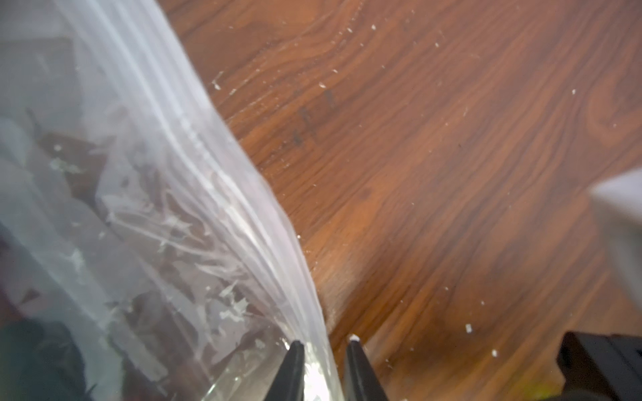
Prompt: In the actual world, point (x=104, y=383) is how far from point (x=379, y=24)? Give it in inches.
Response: About 8.1 inches

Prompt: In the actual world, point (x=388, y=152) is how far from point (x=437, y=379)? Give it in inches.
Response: About 4.8 inches

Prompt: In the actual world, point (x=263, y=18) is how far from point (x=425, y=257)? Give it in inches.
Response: About 5.6 inches

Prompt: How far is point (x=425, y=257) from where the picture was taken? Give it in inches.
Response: About 5.0 inches

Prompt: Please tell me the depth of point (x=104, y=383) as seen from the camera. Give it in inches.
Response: About 3.7 inches

